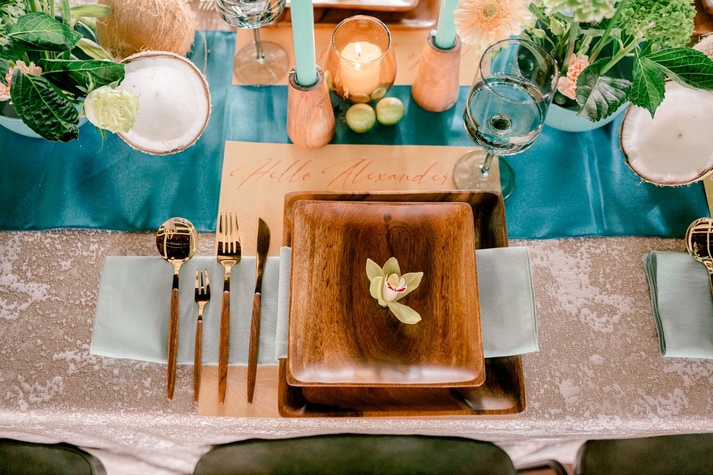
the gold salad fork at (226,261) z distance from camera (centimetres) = 72.3
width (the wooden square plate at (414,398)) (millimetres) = 242
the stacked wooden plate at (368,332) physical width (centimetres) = 23.9
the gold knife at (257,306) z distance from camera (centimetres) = 69.9
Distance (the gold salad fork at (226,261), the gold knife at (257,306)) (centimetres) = 6.7
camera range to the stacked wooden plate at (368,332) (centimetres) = 63.9
